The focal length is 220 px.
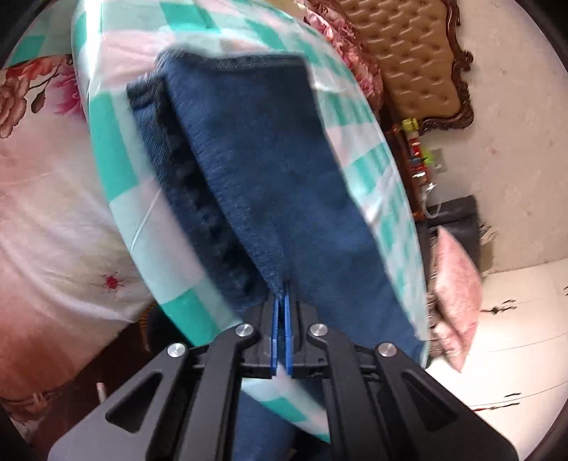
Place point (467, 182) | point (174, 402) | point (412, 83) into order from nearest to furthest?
point (174, 402)
point (412, 83)
point (467, 182)

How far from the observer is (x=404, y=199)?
0.502 metres

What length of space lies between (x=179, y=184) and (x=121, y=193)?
27 mm

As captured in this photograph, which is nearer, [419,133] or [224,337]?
[224,337]

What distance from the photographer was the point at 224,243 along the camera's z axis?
0.332ft

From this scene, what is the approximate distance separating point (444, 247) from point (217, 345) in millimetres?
1279

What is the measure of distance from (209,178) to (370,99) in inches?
42.49

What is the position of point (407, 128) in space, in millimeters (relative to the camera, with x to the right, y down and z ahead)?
(742, -632, 1057)

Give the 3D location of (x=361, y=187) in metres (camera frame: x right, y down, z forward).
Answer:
(0.102, -0.061, 0.271)

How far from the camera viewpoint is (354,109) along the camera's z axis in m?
0.333

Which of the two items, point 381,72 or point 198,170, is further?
point 381,72

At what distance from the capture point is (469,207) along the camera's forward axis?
1.063 meters

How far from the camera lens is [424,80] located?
0.891 metres

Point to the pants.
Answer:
(270,184)

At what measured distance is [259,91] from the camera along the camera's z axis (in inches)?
4.97

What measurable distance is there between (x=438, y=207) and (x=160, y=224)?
1550mm

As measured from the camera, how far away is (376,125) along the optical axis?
0.441m

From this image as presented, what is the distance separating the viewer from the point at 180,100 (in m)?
0.088
